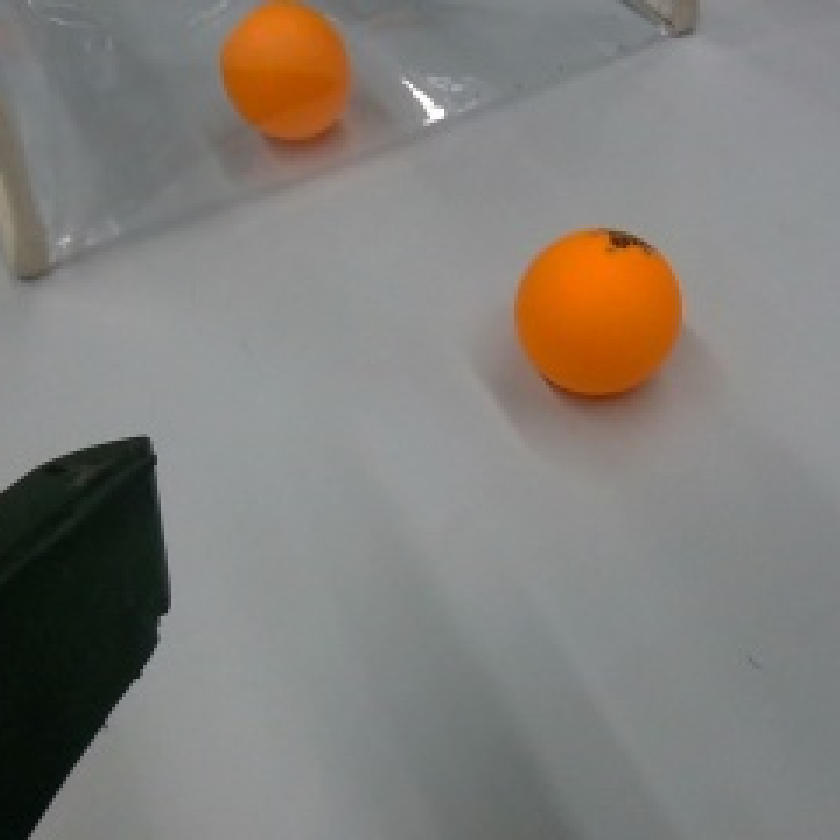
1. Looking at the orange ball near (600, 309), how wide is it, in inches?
about 1.5 inches
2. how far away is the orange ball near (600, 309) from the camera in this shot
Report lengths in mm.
about 168 millimetres
